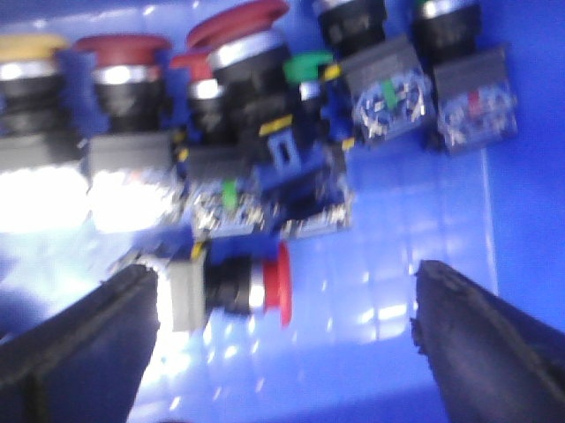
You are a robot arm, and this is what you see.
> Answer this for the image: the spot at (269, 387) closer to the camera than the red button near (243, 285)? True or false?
False
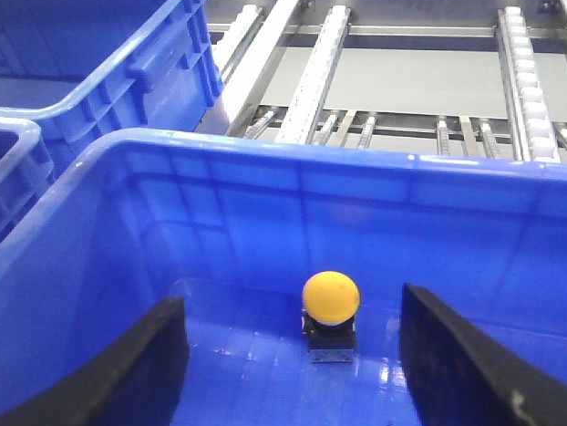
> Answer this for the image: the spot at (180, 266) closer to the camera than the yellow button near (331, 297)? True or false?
False
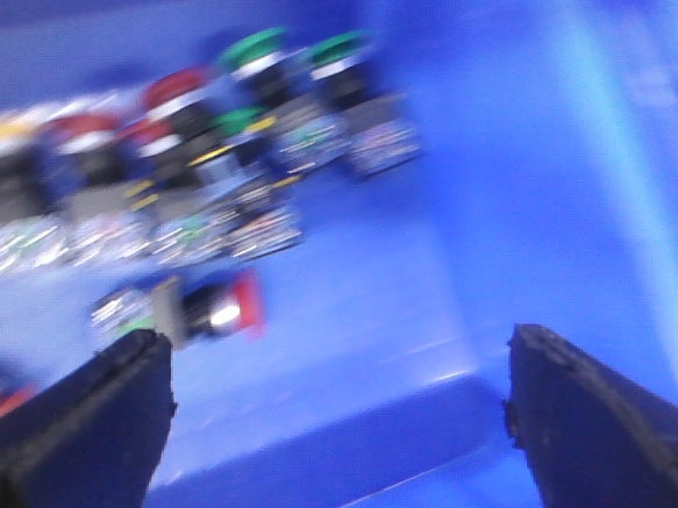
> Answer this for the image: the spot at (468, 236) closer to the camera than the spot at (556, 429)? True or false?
False
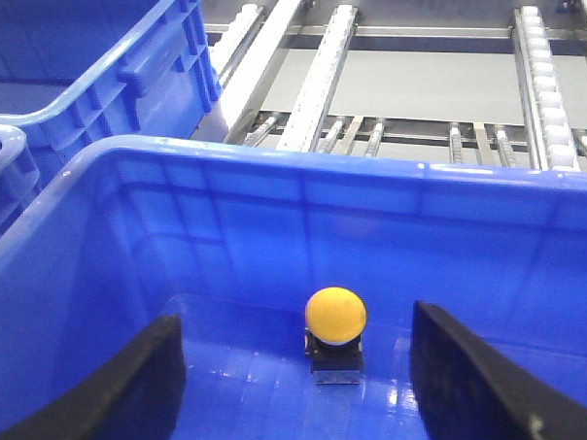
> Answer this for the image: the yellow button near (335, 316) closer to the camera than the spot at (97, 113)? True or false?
True
